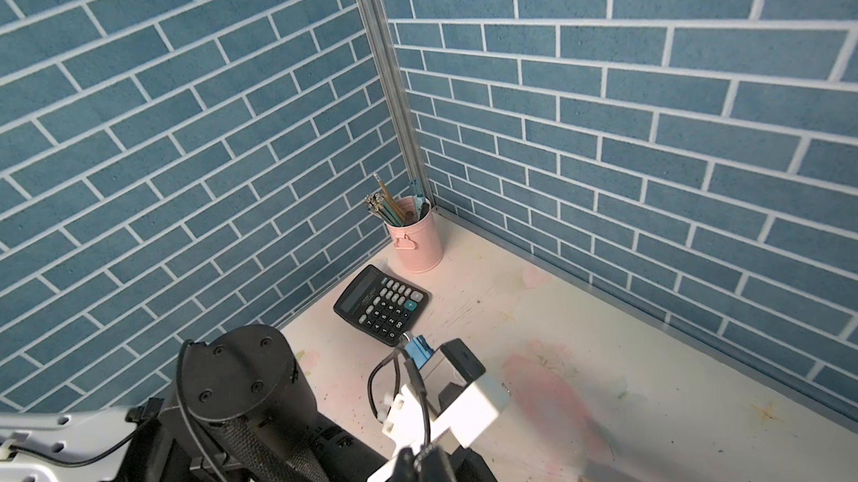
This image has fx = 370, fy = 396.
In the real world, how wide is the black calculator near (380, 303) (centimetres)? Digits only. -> 14.8
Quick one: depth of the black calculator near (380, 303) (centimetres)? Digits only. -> 69.6
